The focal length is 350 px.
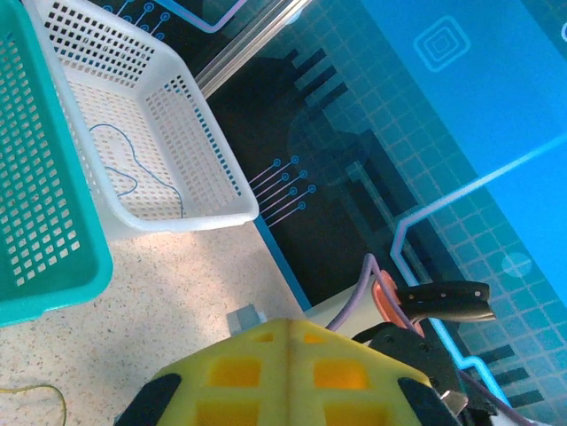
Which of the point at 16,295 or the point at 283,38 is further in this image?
the point at 283,38

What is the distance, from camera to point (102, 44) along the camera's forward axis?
0.509 metres

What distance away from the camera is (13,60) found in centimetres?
34.4

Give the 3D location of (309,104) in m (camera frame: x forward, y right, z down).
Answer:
(0.722, 0.055, -0.226)

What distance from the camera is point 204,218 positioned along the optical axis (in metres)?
0.420

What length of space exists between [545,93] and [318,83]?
1.283ft

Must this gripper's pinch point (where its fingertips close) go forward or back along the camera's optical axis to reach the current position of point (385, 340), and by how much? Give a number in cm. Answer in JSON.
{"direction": "forward", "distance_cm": 15.9}

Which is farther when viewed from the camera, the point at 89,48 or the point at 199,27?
the point at 199,27

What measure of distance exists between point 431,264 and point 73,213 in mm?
590

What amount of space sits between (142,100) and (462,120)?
569 millimetres

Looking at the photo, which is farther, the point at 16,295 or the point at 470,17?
the point at 470,17

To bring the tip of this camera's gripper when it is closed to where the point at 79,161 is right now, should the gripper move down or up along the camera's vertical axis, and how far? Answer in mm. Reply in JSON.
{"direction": "up", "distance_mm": 82}

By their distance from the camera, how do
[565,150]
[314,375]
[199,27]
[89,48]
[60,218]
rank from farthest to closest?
[199,27] → [565,150] → [89,48] → [60,218] → [314,375]

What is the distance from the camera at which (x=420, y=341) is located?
25.8 centimetres

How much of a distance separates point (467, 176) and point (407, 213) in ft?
0.399

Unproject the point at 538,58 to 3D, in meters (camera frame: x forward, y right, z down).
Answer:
(0.548, 0.409, -0.248)

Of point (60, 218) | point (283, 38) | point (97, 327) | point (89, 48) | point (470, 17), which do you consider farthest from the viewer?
point (283, 38)

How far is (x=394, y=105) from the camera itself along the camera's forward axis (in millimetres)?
650

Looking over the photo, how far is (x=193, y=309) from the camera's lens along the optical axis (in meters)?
0.475

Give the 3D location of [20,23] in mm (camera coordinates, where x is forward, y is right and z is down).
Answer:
(348, -267, -192)

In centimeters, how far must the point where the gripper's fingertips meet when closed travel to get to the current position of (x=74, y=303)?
22.1

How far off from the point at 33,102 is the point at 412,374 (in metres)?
0.398

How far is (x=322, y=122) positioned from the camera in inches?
28.08

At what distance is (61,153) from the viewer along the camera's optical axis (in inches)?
12.17

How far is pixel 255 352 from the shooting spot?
0.072 meters

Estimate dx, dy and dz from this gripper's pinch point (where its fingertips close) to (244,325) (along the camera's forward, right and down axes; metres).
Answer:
(0.154, -0.029, 0.046)

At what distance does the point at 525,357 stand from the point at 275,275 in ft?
1.537
